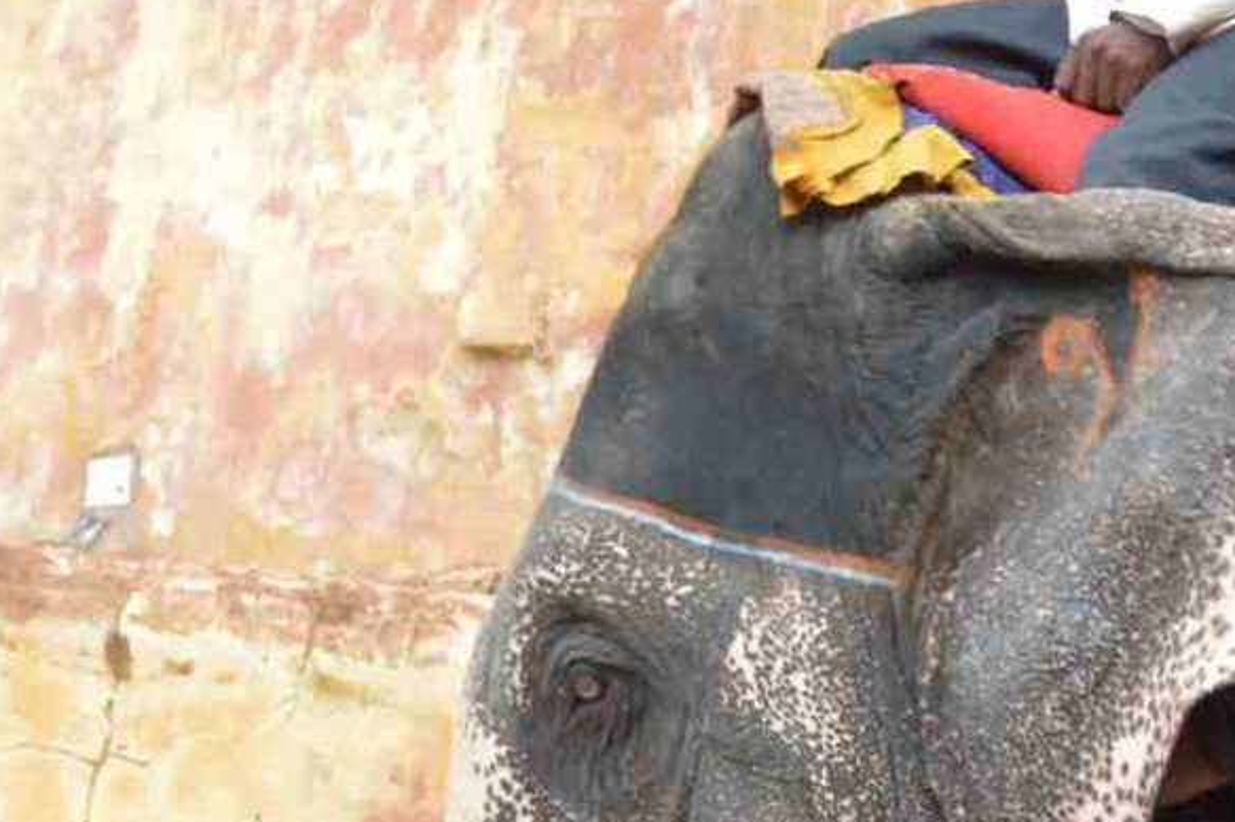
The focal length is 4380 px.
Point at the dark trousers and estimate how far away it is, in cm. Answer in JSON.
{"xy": [1187, 106], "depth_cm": 406.6}
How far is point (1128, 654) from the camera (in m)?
3.68
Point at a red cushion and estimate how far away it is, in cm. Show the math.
Pixel: (1005, 121)
Opposite edges: (878, 66), (1083, 155)
Span in pixels = √((1083 - 878)² + (155 - 66)²) = 223 px
Real span ≈ 21.2 cm
Distance = focal length × real span / span in pixels = 4380 × 21.2 / 223 = 416.4 cm
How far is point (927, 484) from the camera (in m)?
3.94
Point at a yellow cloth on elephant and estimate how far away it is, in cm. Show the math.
Pixel: (851, 142)
Opposite edges: (743, 104), (988, 189)
Span in pixels = √((988 - 743)² + (189 - 104)²) = 259 px
Real span ≈ 23.9 cm
Distance = focal length × real span / span in pixels = 4380 × 23.9 / 259 = 404.2 cm
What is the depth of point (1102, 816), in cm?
369.3
